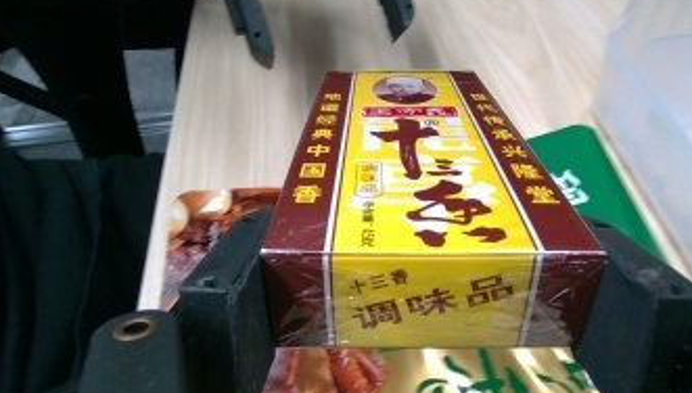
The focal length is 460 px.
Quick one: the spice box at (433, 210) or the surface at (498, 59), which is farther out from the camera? The surface at (498, 59)
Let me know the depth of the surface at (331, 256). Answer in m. Approx. 0.077 m
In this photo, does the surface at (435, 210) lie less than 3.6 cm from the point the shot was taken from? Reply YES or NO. NO
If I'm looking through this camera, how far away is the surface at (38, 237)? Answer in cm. Approx. 28.4 cm
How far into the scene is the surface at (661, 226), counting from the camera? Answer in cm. Approx. 21.7 cm
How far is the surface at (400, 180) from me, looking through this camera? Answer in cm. Approx. 9.8 cm
